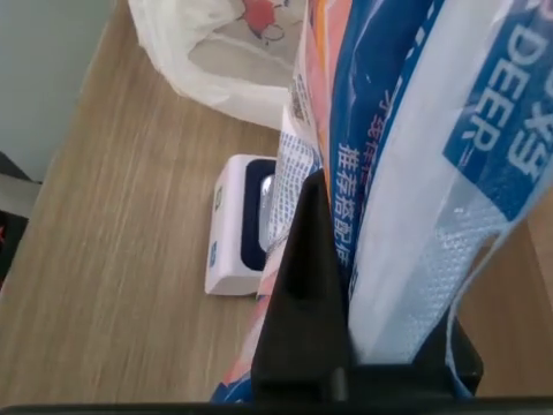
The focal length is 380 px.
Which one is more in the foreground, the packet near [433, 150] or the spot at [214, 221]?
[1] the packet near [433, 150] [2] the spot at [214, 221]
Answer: 1
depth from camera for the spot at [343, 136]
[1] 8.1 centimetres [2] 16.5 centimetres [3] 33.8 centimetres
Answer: 1
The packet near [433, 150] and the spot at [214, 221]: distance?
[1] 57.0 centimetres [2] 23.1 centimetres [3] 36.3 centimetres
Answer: 2
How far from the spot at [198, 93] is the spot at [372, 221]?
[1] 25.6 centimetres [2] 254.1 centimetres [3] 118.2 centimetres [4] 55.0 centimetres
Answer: 1
